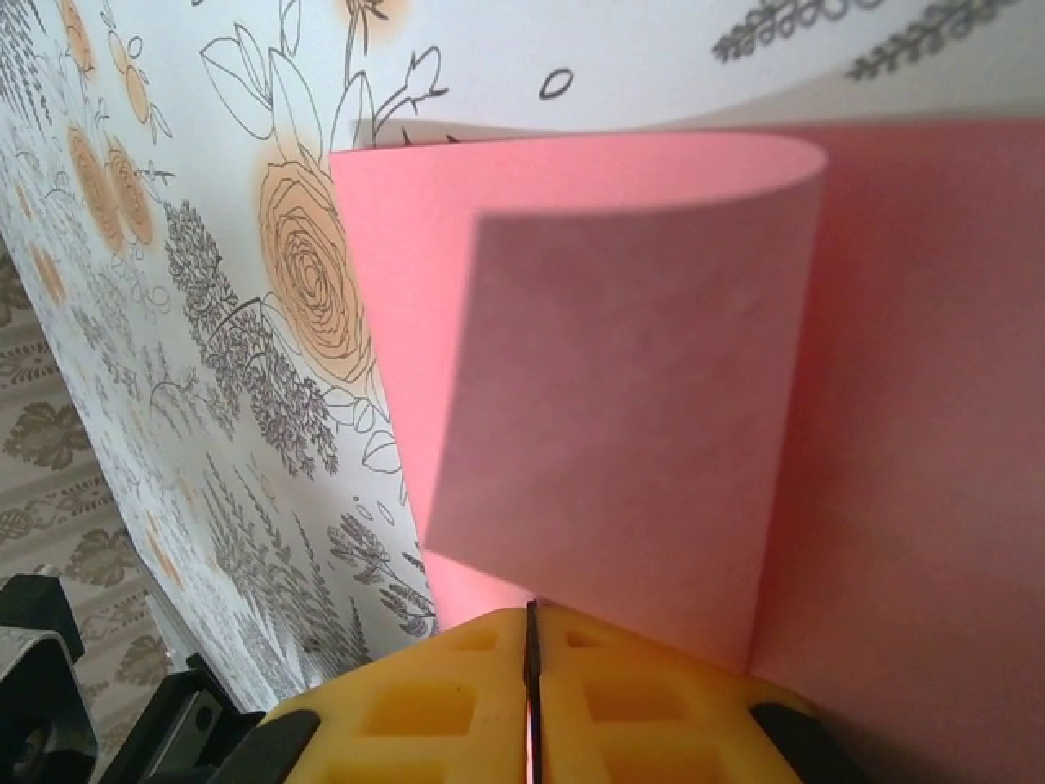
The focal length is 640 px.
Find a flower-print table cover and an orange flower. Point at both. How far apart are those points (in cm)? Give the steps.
Flower-print table cover: at (172, 129), depth ~ 13.6 cm
Orange flower: at (302, 236), depth ~ 10.8 cm
Difference in the image plane ~ 4.8 cm
Depth difference = 13.6 - 10.8 = 2.8 cm
Total distance = sqrt(difference in the image plane**2 + depth difference**2) = sqrt(4.8**2 + 2.8**2) = 5.6 cm
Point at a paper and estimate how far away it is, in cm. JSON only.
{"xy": [585, 311], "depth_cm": 6.5}
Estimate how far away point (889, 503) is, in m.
0.05
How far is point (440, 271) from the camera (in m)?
0.08
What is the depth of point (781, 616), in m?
0.06
